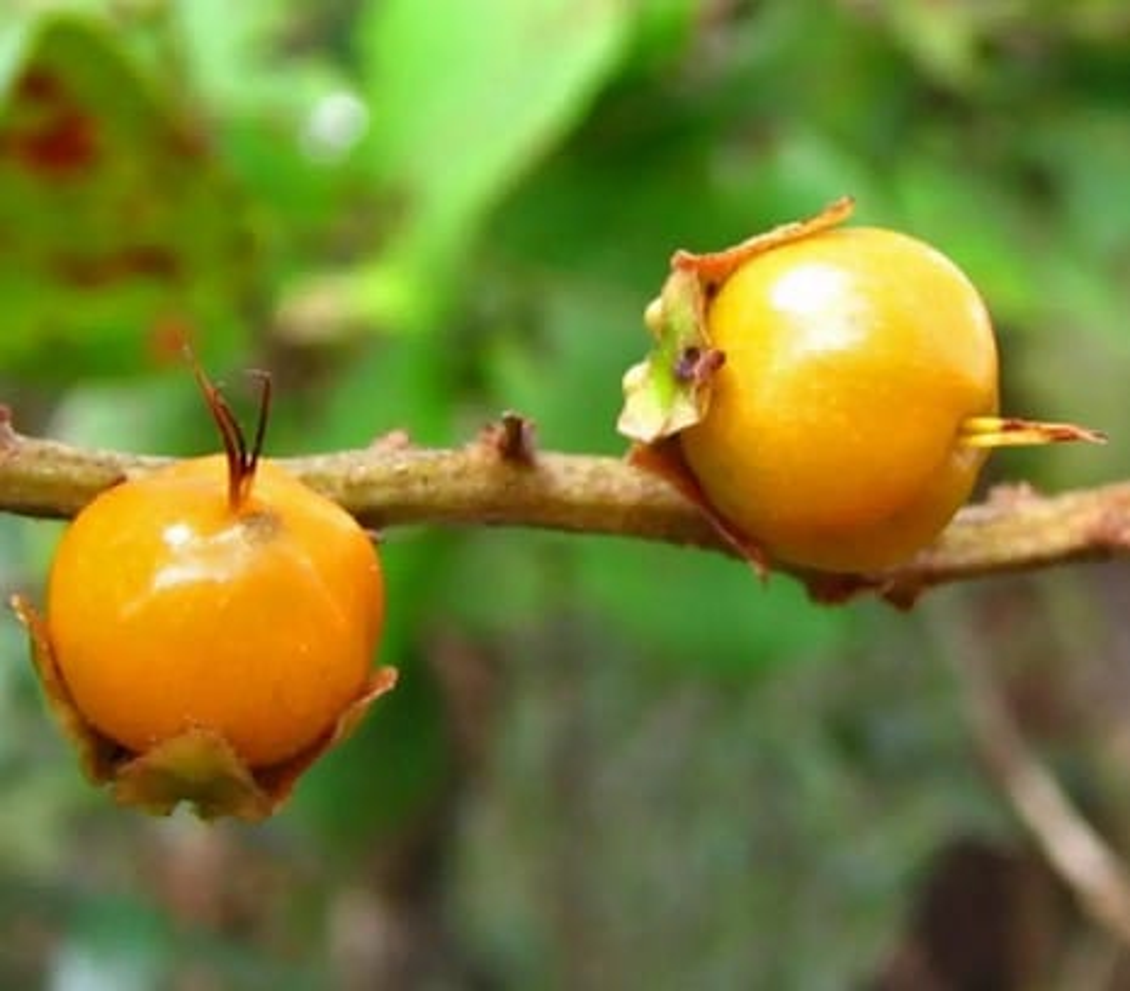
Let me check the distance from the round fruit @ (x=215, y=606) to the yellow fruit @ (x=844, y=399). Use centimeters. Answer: 2 cm
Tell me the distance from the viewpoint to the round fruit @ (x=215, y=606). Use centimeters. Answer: 11 cm
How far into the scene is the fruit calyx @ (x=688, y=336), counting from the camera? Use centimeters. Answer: 11 cm
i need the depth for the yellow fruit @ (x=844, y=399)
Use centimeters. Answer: 11 cm
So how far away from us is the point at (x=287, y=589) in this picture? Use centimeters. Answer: 11 cm
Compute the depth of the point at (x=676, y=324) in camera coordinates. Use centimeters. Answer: 11 cm
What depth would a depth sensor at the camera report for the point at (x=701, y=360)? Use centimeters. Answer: 11 cm
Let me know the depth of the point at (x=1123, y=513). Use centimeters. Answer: 12 cm
